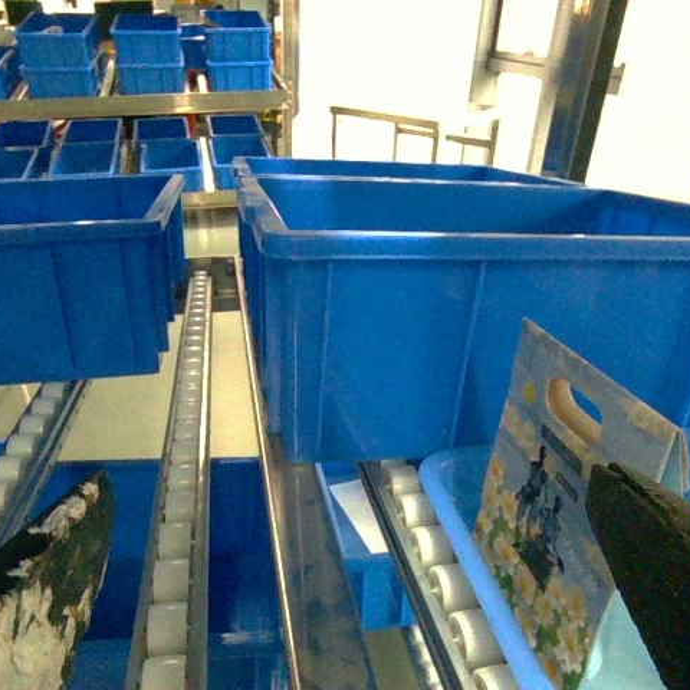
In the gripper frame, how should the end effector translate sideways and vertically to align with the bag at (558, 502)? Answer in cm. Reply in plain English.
Move 11.2 cm right and 13.2 cm down.
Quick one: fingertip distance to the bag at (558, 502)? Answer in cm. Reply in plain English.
I estimate 21.8 cm.
